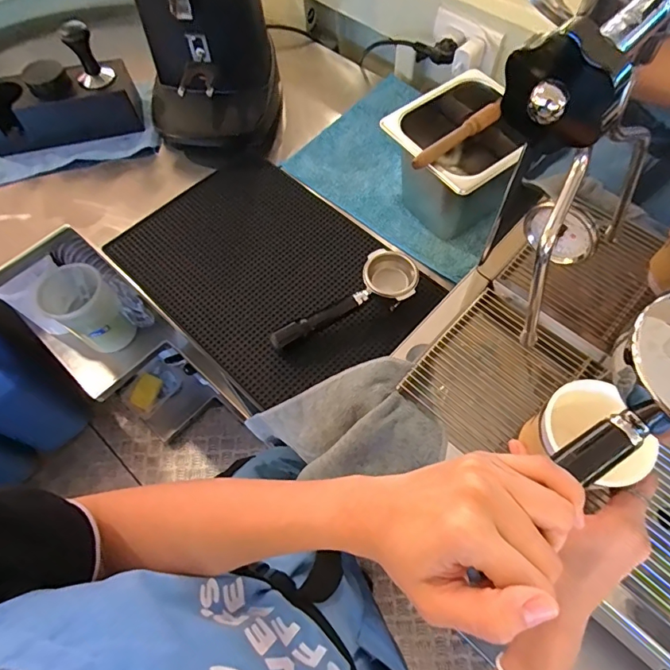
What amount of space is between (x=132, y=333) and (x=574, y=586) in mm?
969

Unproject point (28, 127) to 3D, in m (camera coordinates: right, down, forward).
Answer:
(-0.472, -0.320, 0.708)

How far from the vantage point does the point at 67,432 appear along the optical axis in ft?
4.280

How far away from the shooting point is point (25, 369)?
3.908ft

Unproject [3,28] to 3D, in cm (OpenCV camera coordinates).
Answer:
(-62.0, -57.5, 86.3)

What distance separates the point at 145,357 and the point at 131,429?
1.523ft

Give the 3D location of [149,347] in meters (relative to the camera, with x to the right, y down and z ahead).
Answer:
(-0.428, 0.029, 1.056)

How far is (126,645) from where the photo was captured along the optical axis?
20.7 cm

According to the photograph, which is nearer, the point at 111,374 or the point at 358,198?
the point at 358,198

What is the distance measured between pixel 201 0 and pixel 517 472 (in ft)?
2.388

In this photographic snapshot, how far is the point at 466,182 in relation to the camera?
0.529 m

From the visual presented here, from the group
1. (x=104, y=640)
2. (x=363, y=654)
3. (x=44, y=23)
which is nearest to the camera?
(x=104, y=640)

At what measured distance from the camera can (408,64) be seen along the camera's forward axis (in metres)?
0.822

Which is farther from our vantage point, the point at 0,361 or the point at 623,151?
the point at 0,361

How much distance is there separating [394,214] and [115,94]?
0.481 metres

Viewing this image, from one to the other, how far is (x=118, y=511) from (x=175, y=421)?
3.779 ft

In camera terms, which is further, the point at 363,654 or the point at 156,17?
the point at 156,17

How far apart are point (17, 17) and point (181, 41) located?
0.435m

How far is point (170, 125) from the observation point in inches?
29.50

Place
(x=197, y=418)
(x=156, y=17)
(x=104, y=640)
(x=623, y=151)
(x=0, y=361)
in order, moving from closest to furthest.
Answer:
(x=104, y=640) < (x=623, y=151) < (x=156, y=17) < (x=0, y=361) < (x=197, y=418)

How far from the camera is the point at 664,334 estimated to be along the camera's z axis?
239 mm

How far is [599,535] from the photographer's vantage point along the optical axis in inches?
12.60

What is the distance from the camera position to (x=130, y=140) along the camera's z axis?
763mm
